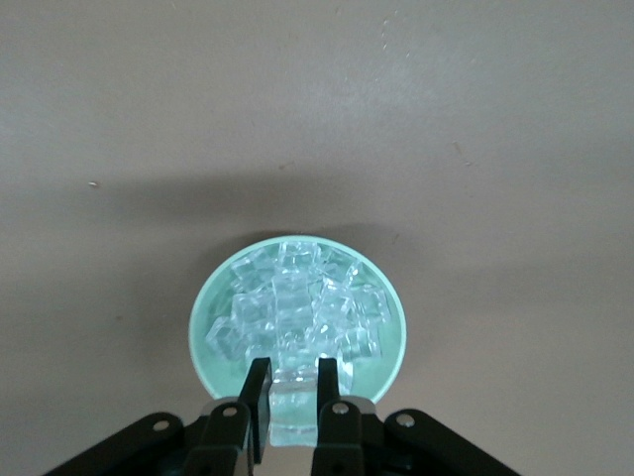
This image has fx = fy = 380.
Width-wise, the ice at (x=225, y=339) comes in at 2.6cm.
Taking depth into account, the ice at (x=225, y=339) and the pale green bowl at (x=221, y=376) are 2.5cm apart.
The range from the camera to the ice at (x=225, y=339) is 25.0cm.
